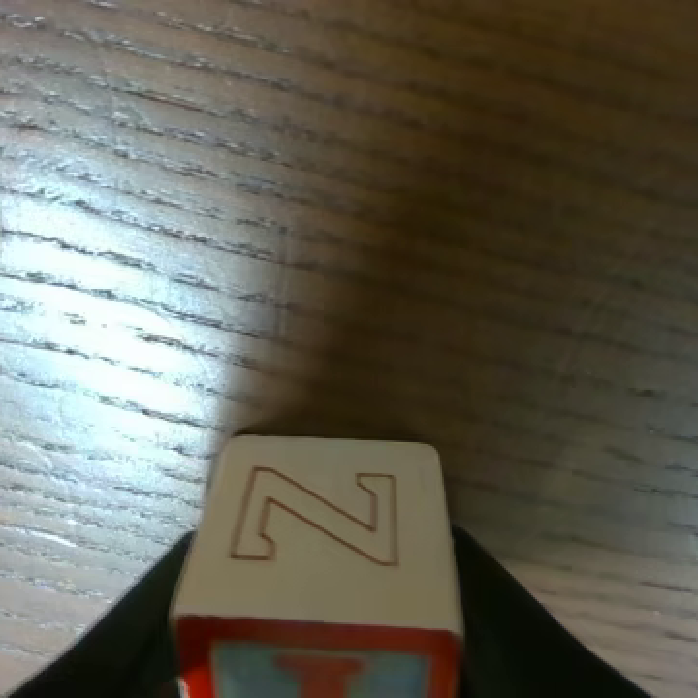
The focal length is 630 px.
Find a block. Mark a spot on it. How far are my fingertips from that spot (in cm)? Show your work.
Where the fingertips would meet: at (316, 577), depth ≈ 9.5 cm
Block: at (317, 607), depth ≈ 6.7 cm
Ahead = object depth − fingertip depth = 6.7 − 9.5 = -2.8 cm
Right of the fingertips ≈ 0.0 cm
Down from the fingertips ≈ -0.7 cm
Total distance = √(ahead² + right² + down²) = √((-2.8)² + 0.0² + (-0.7)²) = 2.9 cm
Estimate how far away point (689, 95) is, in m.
0.066
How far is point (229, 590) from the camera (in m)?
0.069
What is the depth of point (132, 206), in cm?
7.6
